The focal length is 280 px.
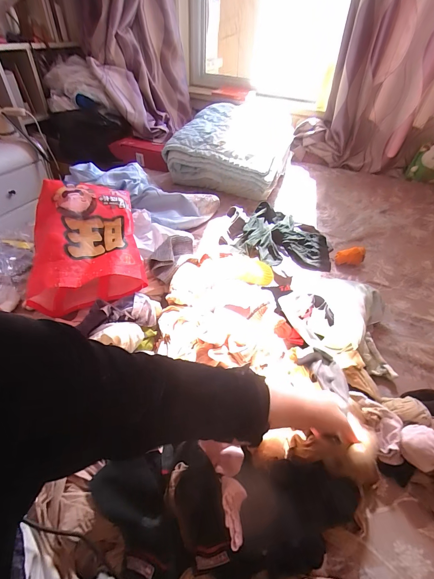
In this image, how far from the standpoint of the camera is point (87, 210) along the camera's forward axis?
70.7 cm

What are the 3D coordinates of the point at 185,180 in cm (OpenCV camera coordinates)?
(-13.2, -46.1, 120.4)

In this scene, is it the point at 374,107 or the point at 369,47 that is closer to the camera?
the point at 369,47

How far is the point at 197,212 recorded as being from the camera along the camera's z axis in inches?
41.81

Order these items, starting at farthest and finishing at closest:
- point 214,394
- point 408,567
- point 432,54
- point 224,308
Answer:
point 432,54 → point 224,308 → point 408,567 → point 214,394

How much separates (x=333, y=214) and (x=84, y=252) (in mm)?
938

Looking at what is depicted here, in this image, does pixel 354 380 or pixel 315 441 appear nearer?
pixel 315 441

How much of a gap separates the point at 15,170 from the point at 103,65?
62.1 centimetres

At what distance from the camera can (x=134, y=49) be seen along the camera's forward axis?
1290mm

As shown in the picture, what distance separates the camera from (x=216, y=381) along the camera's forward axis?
360 millimetres

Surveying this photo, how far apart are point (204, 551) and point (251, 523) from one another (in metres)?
0.076

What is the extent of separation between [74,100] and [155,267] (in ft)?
3.736

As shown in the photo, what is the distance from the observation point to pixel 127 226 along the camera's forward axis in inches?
28.10

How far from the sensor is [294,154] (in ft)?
4.851

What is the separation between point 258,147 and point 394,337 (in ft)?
2.718

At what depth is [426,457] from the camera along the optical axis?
1.464 feet

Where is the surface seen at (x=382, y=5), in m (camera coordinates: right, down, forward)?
(0.607, -1.037, 1.037)

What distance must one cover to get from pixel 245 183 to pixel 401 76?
2.719 ft

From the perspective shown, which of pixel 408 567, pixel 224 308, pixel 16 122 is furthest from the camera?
pixel 16 122

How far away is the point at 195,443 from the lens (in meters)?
0.415

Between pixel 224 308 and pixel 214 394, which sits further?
pixel 224 308

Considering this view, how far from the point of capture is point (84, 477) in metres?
0.407

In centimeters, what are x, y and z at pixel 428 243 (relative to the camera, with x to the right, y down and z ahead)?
(76.5, -16.7, 102.5)
